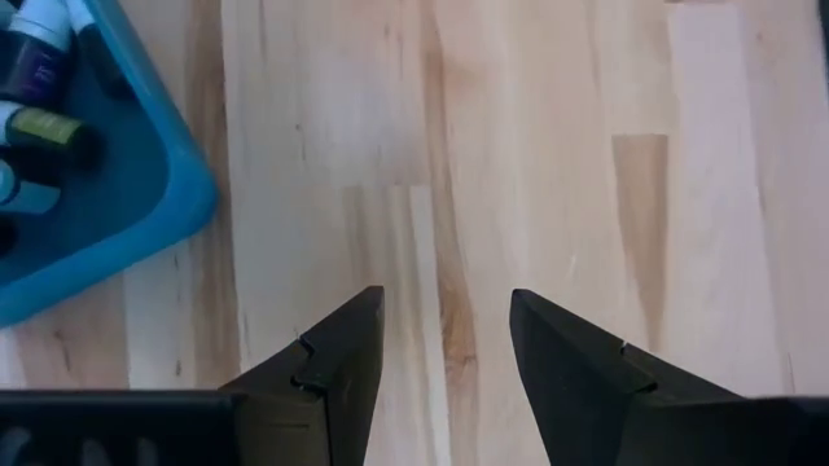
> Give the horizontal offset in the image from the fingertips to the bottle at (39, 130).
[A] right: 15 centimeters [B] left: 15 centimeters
[B] left: 15 centimeters
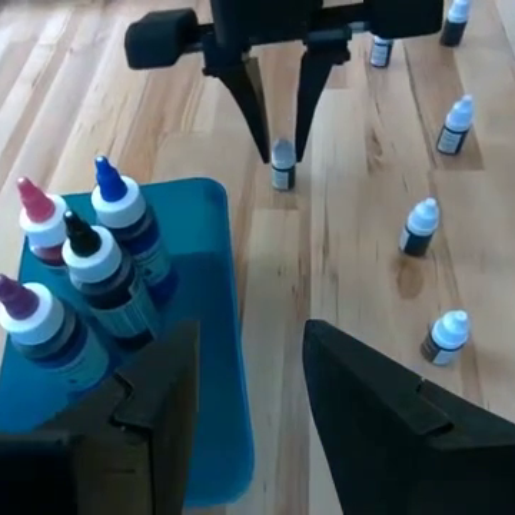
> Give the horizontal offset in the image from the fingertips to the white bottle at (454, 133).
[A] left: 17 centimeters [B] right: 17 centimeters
[B] right: 17 centimeters
